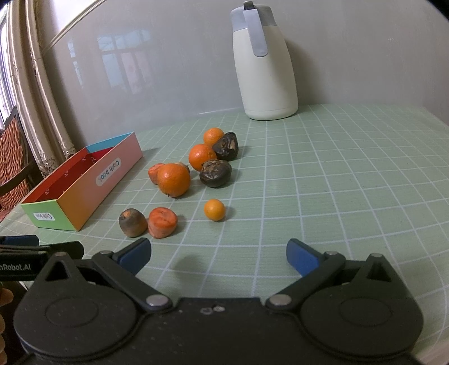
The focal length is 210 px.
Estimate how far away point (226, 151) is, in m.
0.302
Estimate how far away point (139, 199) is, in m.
0.283
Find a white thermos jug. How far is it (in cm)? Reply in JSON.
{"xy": [264, 69], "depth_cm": 36.1}
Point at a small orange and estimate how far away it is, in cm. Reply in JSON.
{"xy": [200, 154], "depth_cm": 27.8}
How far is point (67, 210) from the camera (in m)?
0.232
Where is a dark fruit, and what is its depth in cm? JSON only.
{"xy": [215, 173], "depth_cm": 25.0}
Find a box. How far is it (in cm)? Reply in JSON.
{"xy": [67, 196], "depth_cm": 23.4}
